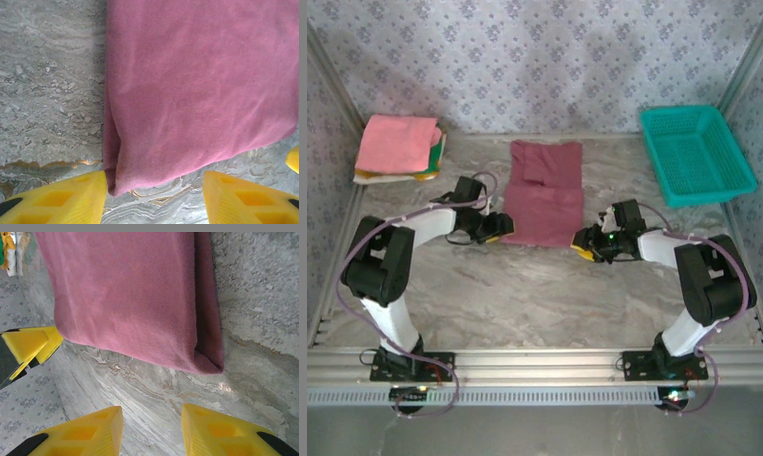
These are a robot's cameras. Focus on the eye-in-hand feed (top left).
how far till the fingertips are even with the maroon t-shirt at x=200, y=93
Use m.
0.051 meters
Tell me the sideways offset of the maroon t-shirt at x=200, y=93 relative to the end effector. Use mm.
32 millimeters to the right
